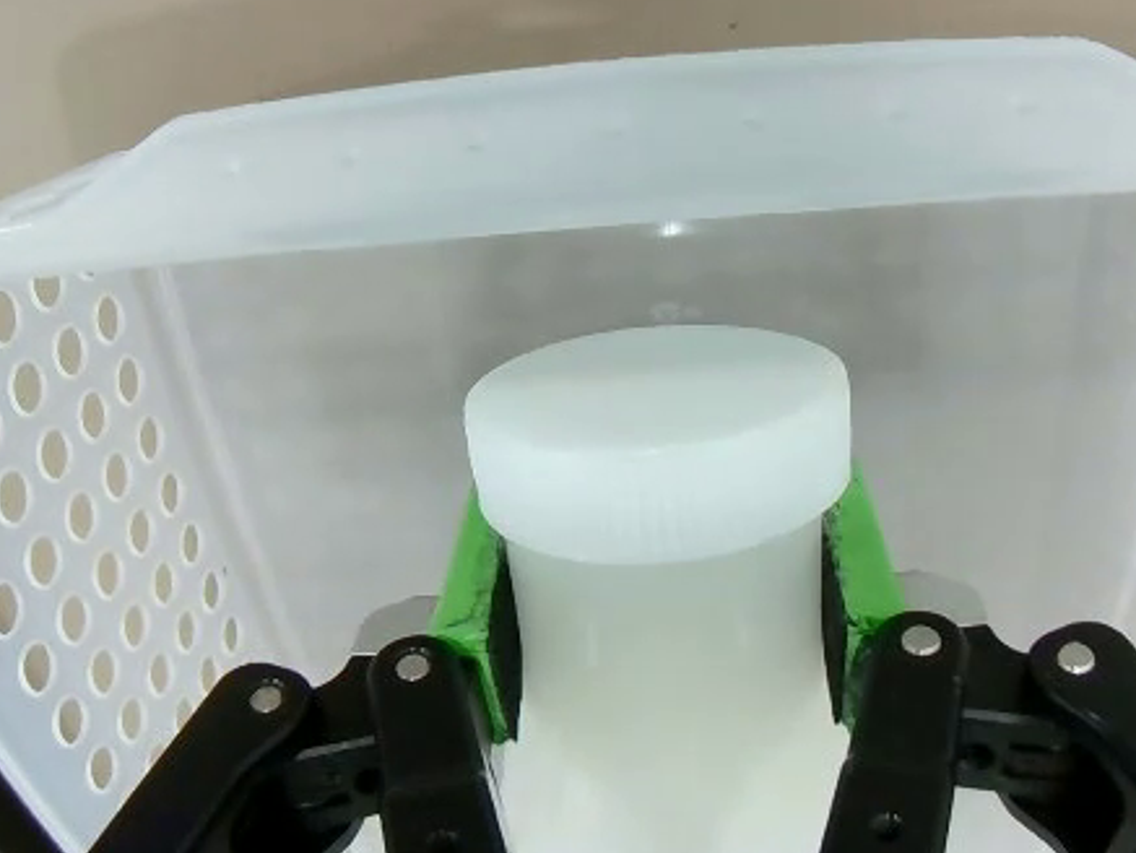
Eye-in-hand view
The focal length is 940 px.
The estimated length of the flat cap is 0.052 m.
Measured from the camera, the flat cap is 0.116 m away.
